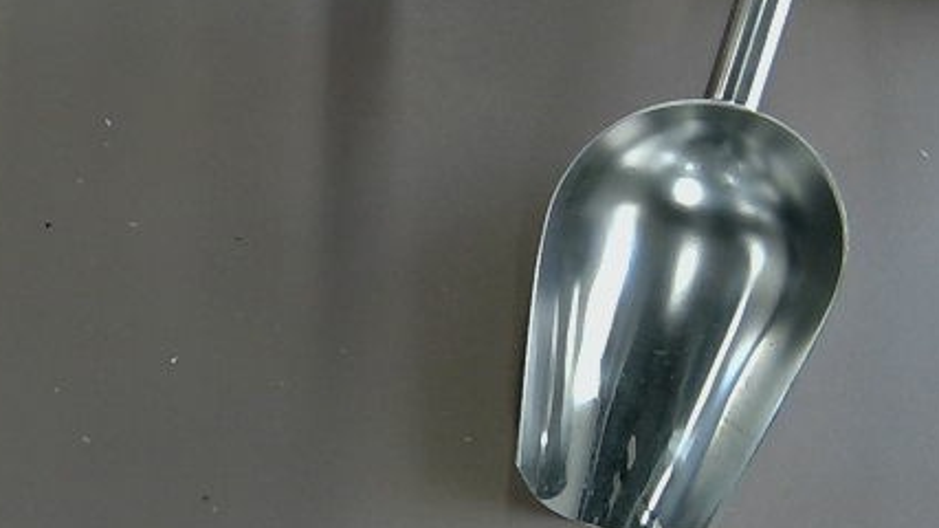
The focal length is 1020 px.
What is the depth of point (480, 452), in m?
0.363
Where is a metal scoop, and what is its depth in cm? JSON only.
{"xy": [693, 240], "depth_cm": 34.7}
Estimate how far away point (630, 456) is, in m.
0.346
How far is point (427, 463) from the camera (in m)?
0.362
